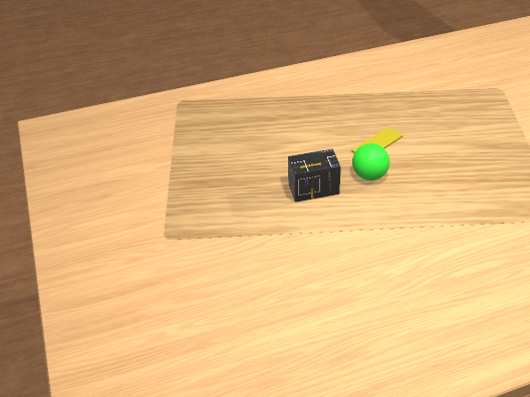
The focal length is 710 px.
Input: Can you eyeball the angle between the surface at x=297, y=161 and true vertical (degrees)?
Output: 89 deg
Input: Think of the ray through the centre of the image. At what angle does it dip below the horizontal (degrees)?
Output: 44 deg
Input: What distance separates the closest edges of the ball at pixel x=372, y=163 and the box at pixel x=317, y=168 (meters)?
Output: 0.03 meters
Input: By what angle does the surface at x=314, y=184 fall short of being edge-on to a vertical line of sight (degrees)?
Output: 0 deg
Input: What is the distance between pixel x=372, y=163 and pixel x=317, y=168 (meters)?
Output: 0.09 meters
